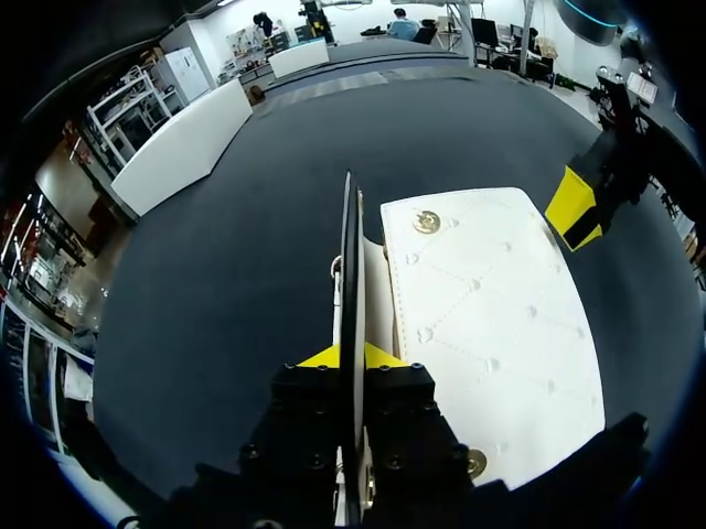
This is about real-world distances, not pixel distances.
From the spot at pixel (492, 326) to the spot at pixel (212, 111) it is 66.1 cm.
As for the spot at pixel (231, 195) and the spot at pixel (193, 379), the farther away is the spot at pixel (231, 195).
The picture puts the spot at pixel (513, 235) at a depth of 14.5 cm.
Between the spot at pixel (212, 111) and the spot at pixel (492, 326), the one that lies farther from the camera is the spot at pixel (212, 111).
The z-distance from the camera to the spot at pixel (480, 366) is 10.7 cm.
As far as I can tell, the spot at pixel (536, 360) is 10.0 cm from the camera.
